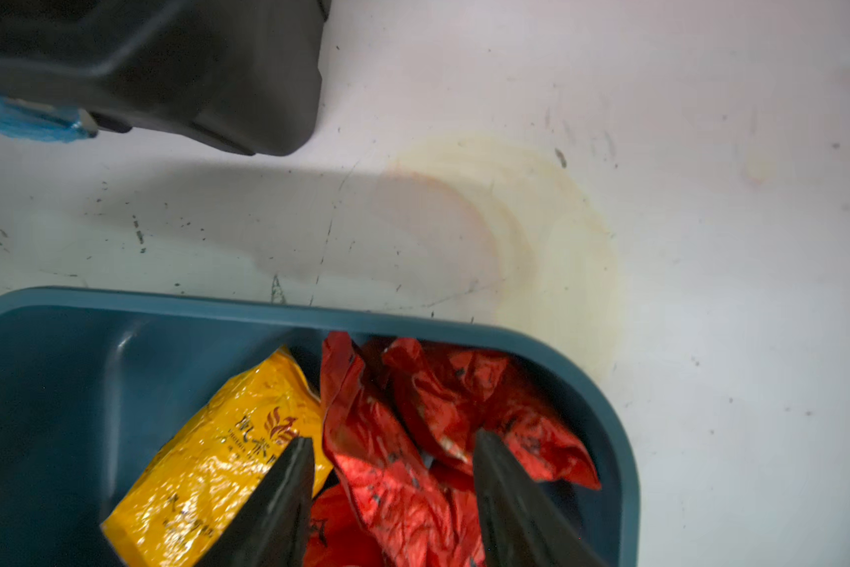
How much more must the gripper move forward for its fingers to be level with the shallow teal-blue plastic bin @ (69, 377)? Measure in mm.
57
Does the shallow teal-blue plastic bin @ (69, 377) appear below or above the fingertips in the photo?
above
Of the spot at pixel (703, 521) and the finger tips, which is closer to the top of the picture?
the finger tips
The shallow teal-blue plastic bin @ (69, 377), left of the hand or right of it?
left
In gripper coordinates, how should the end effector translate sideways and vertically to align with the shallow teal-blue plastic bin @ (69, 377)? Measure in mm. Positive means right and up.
-155, -30
